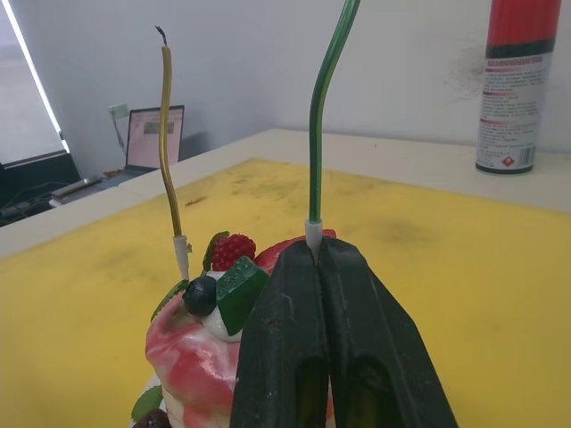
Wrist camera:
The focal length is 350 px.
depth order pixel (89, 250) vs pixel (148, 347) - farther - pixel (89, 250)
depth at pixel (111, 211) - 52 centimetres
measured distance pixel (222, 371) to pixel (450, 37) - 58 centimetres
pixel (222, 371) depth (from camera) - 11 centimetres
